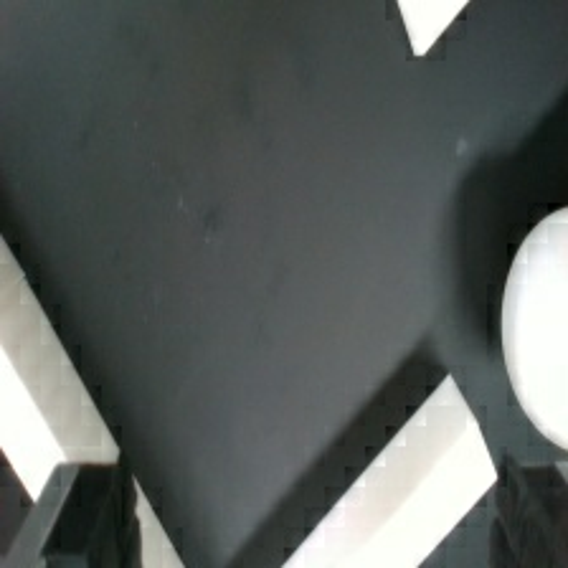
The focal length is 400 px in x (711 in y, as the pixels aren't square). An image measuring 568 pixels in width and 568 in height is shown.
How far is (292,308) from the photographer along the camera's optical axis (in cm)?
20.2

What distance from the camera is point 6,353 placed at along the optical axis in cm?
15.6

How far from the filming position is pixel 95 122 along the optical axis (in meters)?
0.184

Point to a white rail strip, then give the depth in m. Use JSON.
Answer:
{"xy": [381, 470], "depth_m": 0.206}

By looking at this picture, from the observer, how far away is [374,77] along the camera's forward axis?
7.30 inches

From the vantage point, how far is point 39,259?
0.192m

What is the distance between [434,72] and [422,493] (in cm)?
11.0

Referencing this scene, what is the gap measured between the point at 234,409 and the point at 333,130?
0.095 metres

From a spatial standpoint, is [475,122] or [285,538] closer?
[475,122]

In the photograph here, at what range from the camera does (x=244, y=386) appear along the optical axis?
0.683 ft

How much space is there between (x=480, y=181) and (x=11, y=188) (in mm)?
222

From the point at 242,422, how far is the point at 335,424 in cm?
5.0

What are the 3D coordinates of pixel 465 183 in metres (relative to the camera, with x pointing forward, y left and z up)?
(0.195, -0.086, 0.026)

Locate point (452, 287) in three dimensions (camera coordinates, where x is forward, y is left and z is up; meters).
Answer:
(0.204, -0.084, -0.002)

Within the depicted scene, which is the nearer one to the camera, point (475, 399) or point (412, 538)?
point (412, 538)

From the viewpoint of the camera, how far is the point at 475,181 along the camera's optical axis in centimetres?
19.5

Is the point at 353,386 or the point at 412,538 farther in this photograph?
the point at 353,386

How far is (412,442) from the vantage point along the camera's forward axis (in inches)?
7.95
